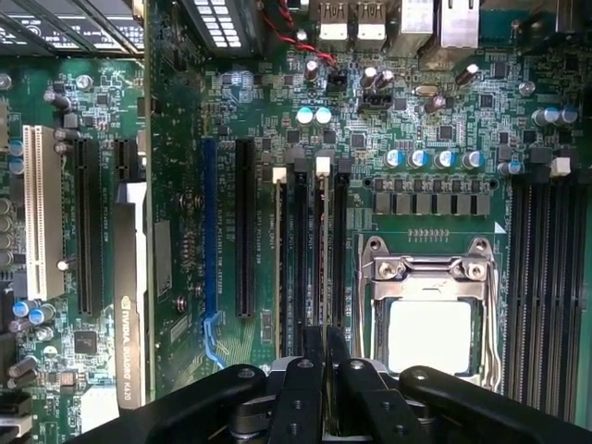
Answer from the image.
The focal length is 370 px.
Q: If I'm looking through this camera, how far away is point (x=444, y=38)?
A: 157 mm.
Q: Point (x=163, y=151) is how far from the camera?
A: 129 mm.
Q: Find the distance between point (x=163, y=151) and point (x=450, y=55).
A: 135 mm.
